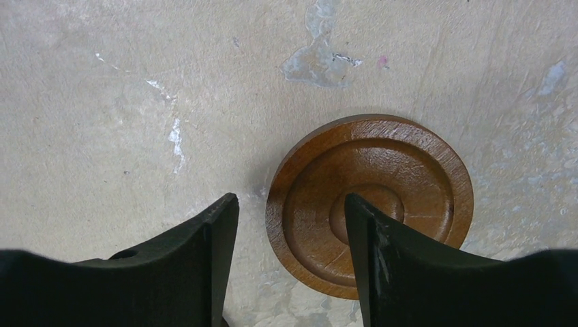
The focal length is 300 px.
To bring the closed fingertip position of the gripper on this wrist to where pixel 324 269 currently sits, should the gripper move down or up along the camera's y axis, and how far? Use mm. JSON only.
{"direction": "down", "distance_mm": 44}

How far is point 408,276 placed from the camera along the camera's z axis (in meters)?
0.07

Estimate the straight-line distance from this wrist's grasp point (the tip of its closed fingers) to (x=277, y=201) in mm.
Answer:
11

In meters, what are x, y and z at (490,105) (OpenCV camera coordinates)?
(0.097, -0.031, 0.145)

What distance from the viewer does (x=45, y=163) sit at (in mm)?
161

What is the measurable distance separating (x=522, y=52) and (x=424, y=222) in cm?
9.4

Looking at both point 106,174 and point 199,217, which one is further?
point 106,174

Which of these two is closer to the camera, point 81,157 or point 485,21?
point 485,21

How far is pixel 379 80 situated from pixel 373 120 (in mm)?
20

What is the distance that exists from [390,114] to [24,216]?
21.7 centimetres

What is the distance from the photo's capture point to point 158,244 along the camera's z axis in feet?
0.27

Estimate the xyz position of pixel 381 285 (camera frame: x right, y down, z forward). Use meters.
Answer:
(0.026, 0.035, 0.089)

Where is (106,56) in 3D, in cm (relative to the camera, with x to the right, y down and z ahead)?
(-9.0, -5.4, 14.1)

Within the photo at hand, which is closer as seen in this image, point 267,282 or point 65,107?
point 65,107

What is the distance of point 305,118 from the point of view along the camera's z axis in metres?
0.15

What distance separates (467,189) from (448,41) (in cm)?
7.4

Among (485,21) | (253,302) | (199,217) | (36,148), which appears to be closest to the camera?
(199,217)

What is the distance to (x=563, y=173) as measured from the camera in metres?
0.16

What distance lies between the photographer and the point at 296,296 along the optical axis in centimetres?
19.1

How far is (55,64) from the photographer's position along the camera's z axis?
0.14 metres

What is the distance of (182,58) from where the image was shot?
0.14m

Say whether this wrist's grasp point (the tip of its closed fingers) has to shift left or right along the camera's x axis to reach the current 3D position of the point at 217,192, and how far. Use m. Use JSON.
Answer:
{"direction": "left", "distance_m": 0.041}

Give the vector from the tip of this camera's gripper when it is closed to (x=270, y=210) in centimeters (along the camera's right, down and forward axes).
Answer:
(-1.1, 0.7, 1.0)

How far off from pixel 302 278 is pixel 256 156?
77 millimetres

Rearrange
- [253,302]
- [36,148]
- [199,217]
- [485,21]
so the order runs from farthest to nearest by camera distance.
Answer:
1. [253,302]
2. [36,148]
3. [485,21]
4. [199,217]

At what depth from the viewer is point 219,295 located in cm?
11.1

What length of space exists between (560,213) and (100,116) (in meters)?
0.26
